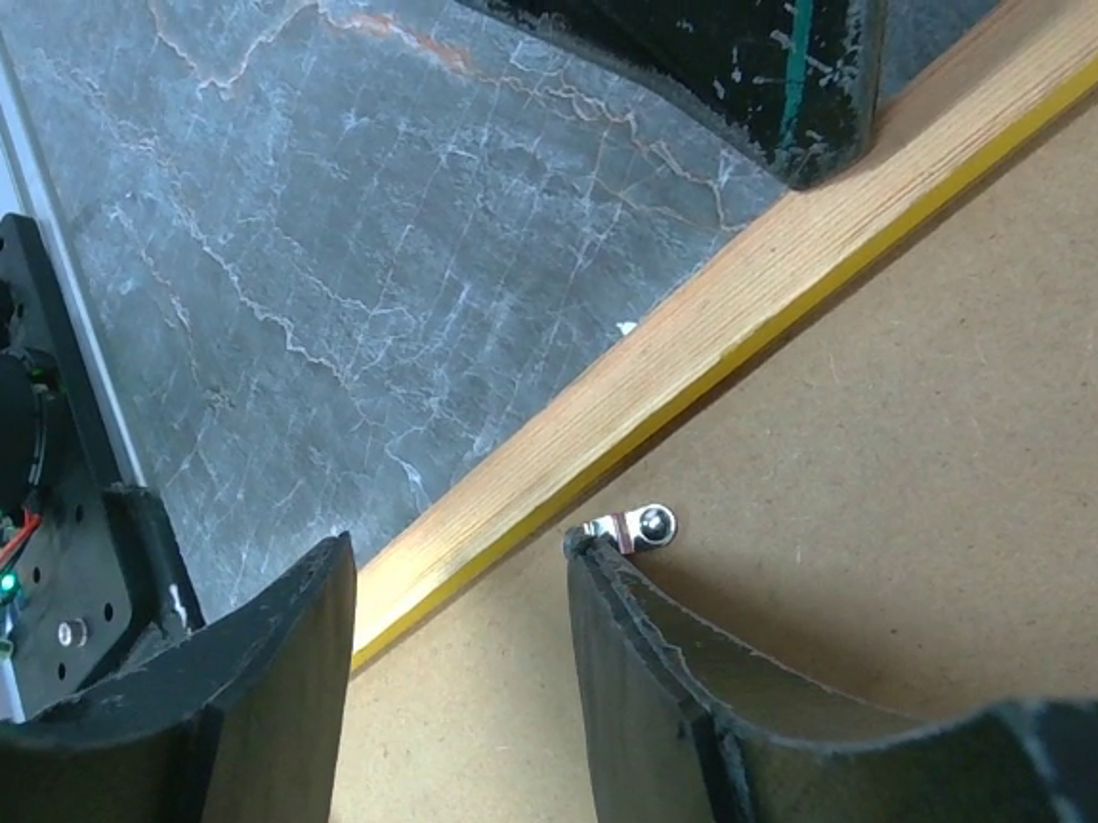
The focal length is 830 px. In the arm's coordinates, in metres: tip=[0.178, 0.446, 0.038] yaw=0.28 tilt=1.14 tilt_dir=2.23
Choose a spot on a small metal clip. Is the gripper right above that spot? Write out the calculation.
Small metal clip: pixel (638, 529)
Going straight down, the gripper lands at: (506, 554)
Gap right in the picture ≈ 0.026 m
Gap up in the picture ≈ 0.004 m
Picture right, in the arm's axes = (cos(yaw), sin(yaw)) = (cos(0.28), sin(0.28)) = (0.961, 0.276)
Picture up, in the arm's axes = (-sin(yaw), cos(yaw)) = (-0.276, 0.961)
Move = gap right × picture right + gap up × picture up = 0.026 × (0.961, 0.276) + 0.004 × (-0.276, 0.961) = (0.024, 0.011) m
Target = tip + move = (0.178, 0.446) + (0.024, 0.011) = (0.202, 0.457) m
Distance to move = √(0.024² + 0.011²) = 0.026 m
Lined up (within 0.02 m)? 0.026 ≥ 0.02, so no
